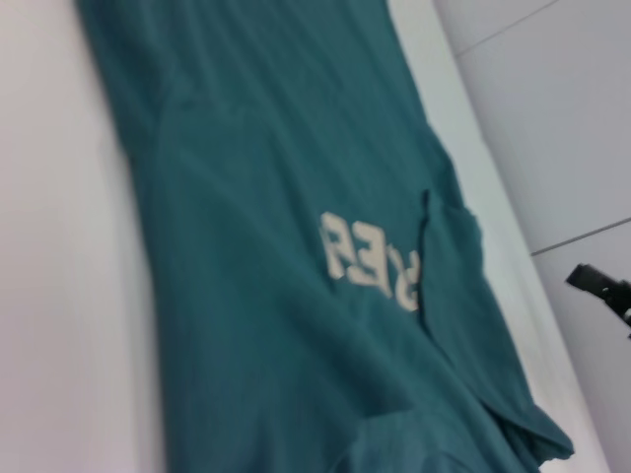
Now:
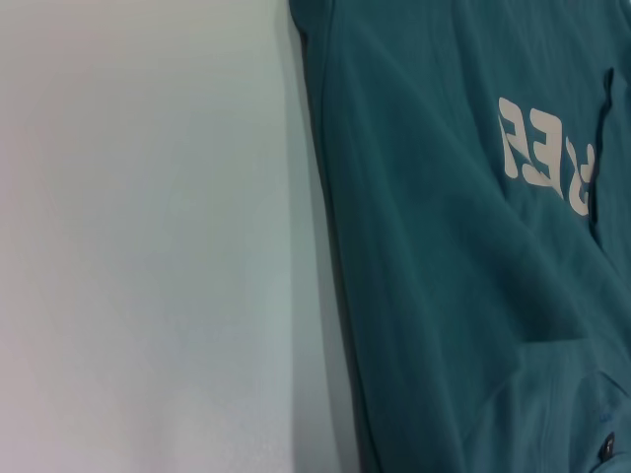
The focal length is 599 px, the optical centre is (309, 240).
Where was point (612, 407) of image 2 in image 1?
out of view
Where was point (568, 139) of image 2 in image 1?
[392, 246]
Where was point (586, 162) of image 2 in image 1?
[411, 266]
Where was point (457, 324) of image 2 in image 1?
[293, 406]
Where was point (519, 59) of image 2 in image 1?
[339, 182]
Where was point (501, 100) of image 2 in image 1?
[326, 214]
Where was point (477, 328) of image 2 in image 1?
[312, 409]
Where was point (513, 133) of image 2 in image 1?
[339, 241]
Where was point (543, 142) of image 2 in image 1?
[369, 248]
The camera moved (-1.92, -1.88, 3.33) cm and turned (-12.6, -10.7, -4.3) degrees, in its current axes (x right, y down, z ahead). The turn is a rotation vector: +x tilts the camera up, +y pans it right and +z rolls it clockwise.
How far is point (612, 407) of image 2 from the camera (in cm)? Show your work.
Same point in image 1: out of view, so can't triangulate
Estimated depth ≈ 36.3 cm
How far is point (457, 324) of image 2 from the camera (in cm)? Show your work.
Same point in image 1: (293, 406)
Lens distortion: small
Corrected for the turn = (293, 406) rotated by (12.6, 10.7, 4.3) degrees = (397, 274)
Shift in x = 397 − 457 = -60 px
Pixels from centre = 397 − 309 = 88 px
Depth = (focal length × move right − pixels from centre × move ahead) ÷ shift = (599 × (-1.92) − 88 × 3.33) ÷ (-60) = (-1150.08 − 293.04) ÷ (-60) = -1443.12 ÷ (-60) = 24.1 cm
